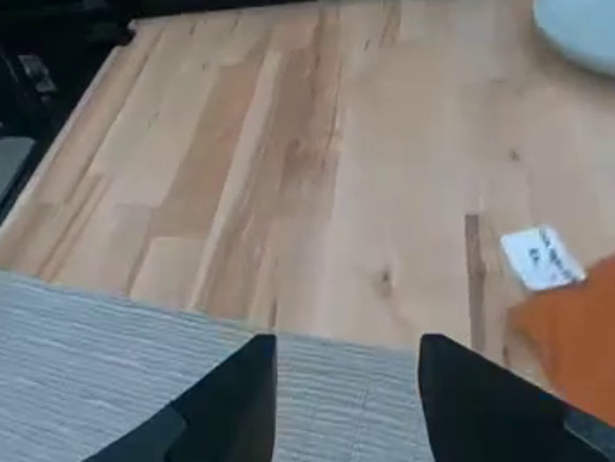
Prompt: Guess how far the white tag at (541, 259) is from the lens.
Response: 346 mm

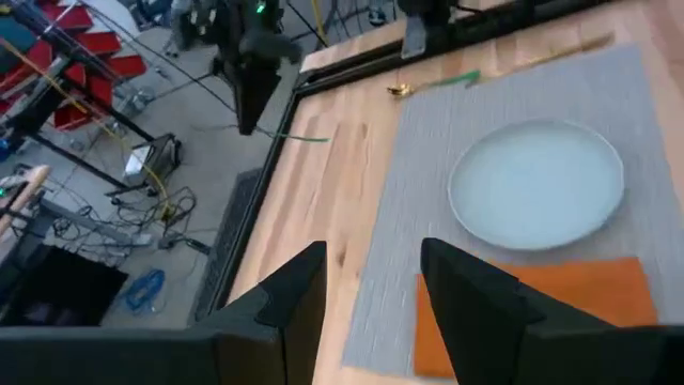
Prompt: Guess how far pixel (418, 138) is from the lens.
Response: 610 mm

